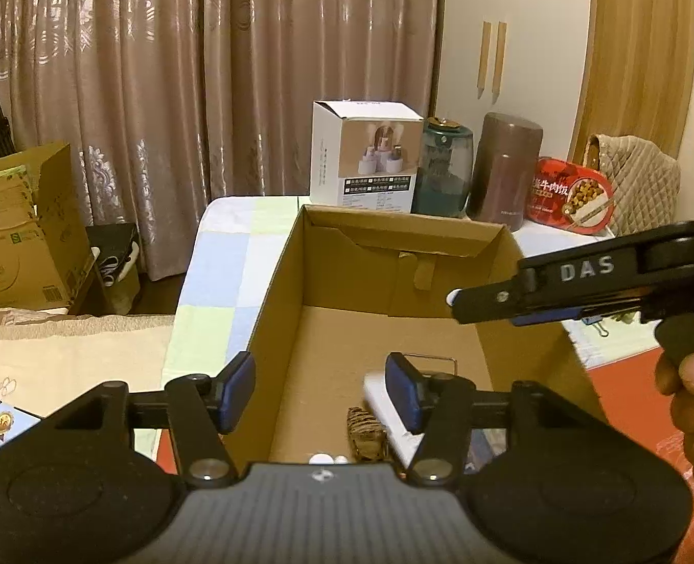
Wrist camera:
what is distance of the green jar at (442,167) to the camera
A: 23 in B: 15 in
=> A: 23 in
Camera distance of the white product carton at (366,162)?
A: 10 in B: 21 in
=> B: 21 in
How far away from the viewer does the spot at (600,219) sit?
A: 37 in B: 81 in C: 25 in D: 55 in
=> C: 25 in
Please report the distance between the lens and the brown flask at (506,173).
A: 23 in B: 47 in
=> A: 23 in
Let me know the depth of the spot at (437,328).
A: 17 in B: 11 in C: 26 in D: 7 in
=> A: 17 in
For this image, determine the depth of the spot at (389,67).
A: 32 in B: 51 in
=> B: 51 in
is the camera less than 10 in away from the red food tin at (570,196)
A: Yes B: No
=> B: No
What's the camera depth reading for the spot at (549,301)?
A: 3 in B: 5 in
=> B: 5 in
